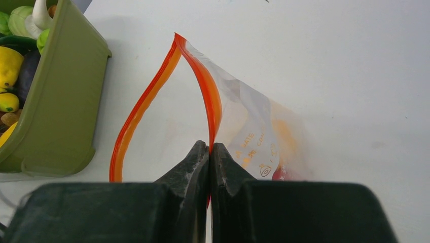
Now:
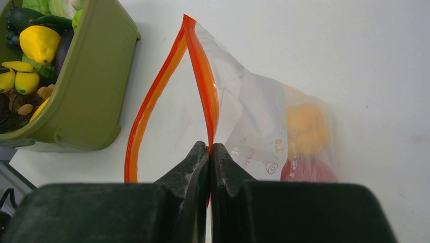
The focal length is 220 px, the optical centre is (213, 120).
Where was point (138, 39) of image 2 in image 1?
[109, 56]
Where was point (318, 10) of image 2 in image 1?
[284, 28]
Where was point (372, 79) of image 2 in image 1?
[335, 92]
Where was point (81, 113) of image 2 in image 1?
[52, 138]
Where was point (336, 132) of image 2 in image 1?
[307, 142]
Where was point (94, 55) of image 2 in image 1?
[64, 77]
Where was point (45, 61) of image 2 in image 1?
[6, 84]
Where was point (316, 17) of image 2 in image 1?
[282, 35]
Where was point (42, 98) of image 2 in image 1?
[6, 125]
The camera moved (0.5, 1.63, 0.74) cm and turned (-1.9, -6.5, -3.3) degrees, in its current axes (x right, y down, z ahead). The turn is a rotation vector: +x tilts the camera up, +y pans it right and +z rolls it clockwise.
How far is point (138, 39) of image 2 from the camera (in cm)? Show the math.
In image 1: (109, 56)
Lens distortion: small
Corrected for the turn = (109, 56) rotated by (1.9, 6.5, 3.3) degrees = (141, 46)
Parallax in y = 46 - 39 = 7 px, too small to triangulate
Estimated depth ≈ 55.6 cm
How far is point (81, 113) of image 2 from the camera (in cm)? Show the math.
In image 1: (52, 138)
Lens distortion: small
Corrected for the turn = (52, 138) rotated by (1.9, 6.5, 3.3) degrees = (87, 122)
Parallax in y = 122 - 113 = 9 px, too small to triangulate
Estimated depth ≈ 37.3 cm
